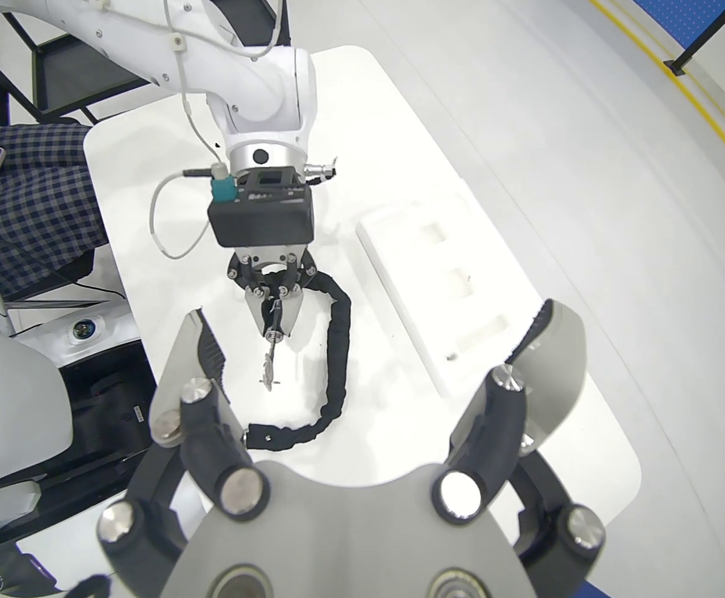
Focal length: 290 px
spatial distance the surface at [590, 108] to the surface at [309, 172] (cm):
202.0
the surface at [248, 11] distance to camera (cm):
87.5
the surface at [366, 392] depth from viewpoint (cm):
43.2
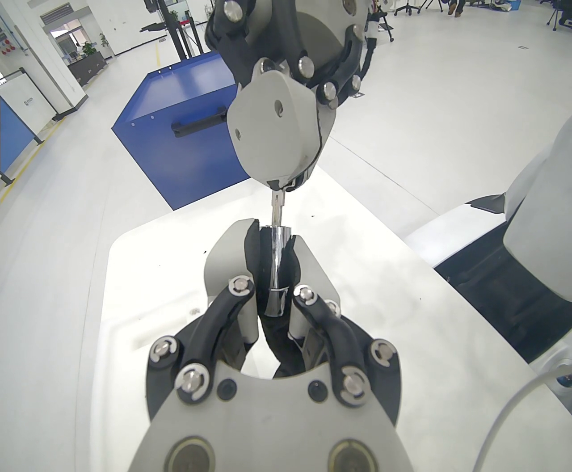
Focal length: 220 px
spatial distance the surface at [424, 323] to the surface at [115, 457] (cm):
45.5
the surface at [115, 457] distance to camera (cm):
24.3
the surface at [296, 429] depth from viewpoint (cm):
4.9
